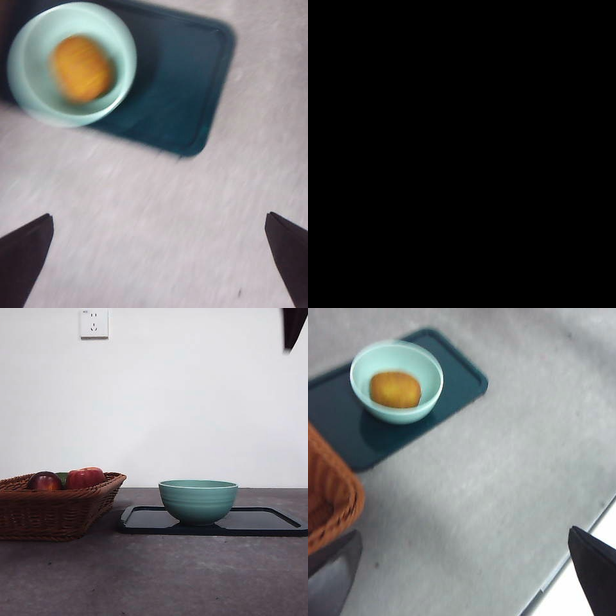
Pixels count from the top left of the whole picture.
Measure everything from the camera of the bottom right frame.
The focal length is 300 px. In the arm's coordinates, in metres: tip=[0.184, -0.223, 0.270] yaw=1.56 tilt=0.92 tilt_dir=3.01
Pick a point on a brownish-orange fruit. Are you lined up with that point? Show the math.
Brownish-orange fruit: pixel (395, 388)
Spot straight below the gripper: (433, 607)
Error right in the image ≈ -0.069 m
Error up in the image ≈ 0.258 m
Image right, in the arm's axes = (cos(yaw), sin(yaw)) = (cos(1.56), sin(1.56)) = (0.011, 1.000)
Image up, in the arm's axes = (-sin(yaw), cos(yaw)) = (-1.000, 0.011)
Move = error right × image right + error up × image up = -0.069 × (0.011, 1.000) + 0.258 × (-1.000, 0.011) = (-0.259, -0.066) m
Goal = tip + move = (0.184, -0.223) + (-0.259, -0.066) = (-0.075, -0.289) m
Length of the move = √((-0.259)² + (-0.066)²) = 0.267 m
Lined up (within 0.02 m)? 0.267 ≥ 0.02, so no
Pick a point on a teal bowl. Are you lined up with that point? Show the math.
Teal bowl: pixel (361, 373)
Spot straight below the gripper: (433, 607)
Error right in the image ≈ -0.118 m
Error up in the image ≈ 0.286 m
Image right, in the arm's axes = (cos(yaw), sin(yaw)) = (cos(1.56), sin(1.56)) = (0.011, 1.000)
Image up, in the arm's axes = (-sin(yaw), cos(yaw)) = (-1.000, 0.011)
Move = error right × image right + error up × image up = -0.118 × (0.011, 1.000) + 0.286 × (-1.000, 0.011) = (-0.287, -0.115) m
Goal = tip + move = (0.184, -0.223) + (-0.287, -0.115) = (-0.103, -0.338) m
Length of the move = √((-0.287)² + (-0.115)²) = 0.309 m
Lined up (within 0.02 m)? 0.309 ≥ 0.02, so no
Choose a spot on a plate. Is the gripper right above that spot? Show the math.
Plate: pixel (324, 406)
Spot straight below the gripper: (433, 607)
Error right in the image ≈ -0.167 m
Error up in the image ≈ 0.251 m
Image right, in the arm's axes = (cos(yaw), sin(yaw)) = (cos(1.56), sin(1.56)) = (0.011, 1.000)
Image up, in the arm's axes = (-sin(yaw), cos(yaw)) = (-1.000, 0.011)
Move = error right × image right + error up × image up = -0.167 × (0.011, 1.000) + 0.251 × (-1.000, 0.011) = (-0.253, -0.164) m
Goal = tip + move = (0.184, -0.223) + (-0.253, -0.164) = (-0.069, -0.387) m
Length of the move = √((-0.253)² + (-0.164)²) = 0.302 m
Lined up (within 0.02 m)? 0.302 ≥ 0.02, so no
